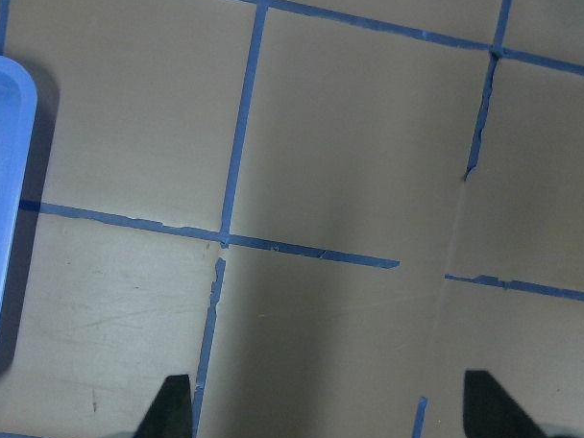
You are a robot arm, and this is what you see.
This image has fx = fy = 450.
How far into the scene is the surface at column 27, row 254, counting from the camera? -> 43.8 centimeters
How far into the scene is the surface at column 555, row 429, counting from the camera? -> 50.1 centimeters
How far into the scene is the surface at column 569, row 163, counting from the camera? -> 47.8 centimeters
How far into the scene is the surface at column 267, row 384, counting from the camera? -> 46.8 centimeters
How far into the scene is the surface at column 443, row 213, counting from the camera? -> 47.0 centimeters
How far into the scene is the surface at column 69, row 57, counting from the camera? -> 42.7 centimeters
